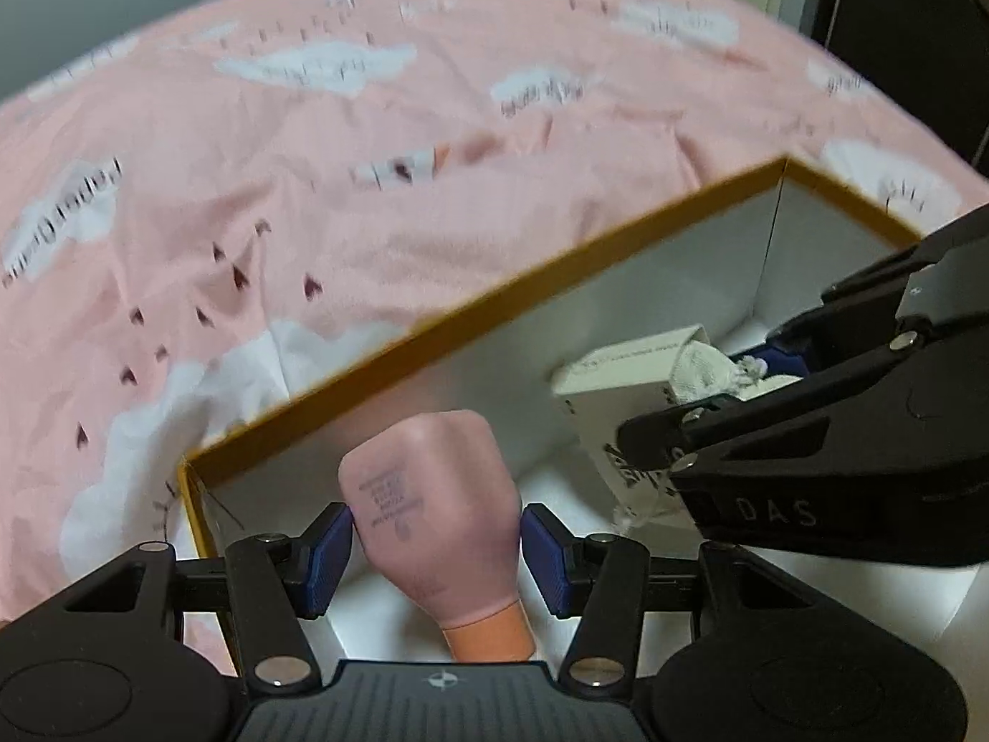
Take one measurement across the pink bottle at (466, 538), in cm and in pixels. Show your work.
True size ~ 4.1 cm
Edges: (379, 572), (519, 519)
Size in the image = sqrt((519 - 379)**2 + (572 - 519)**2) = 150 px
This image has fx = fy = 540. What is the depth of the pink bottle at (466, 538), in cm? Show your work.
Distance = focal length * true size / size in the image = 540 * 4.1 / 150 = 14.8 cm
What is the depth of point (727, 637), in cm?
6.2
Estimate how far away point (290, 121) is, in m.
0.442
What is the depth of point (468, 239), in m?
0.277
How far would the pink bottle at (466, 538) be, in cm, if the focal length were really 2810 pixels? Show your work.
Distance = focal length * true size / size in the image = 2810 * 4.1 / 150 = 76.8 cm
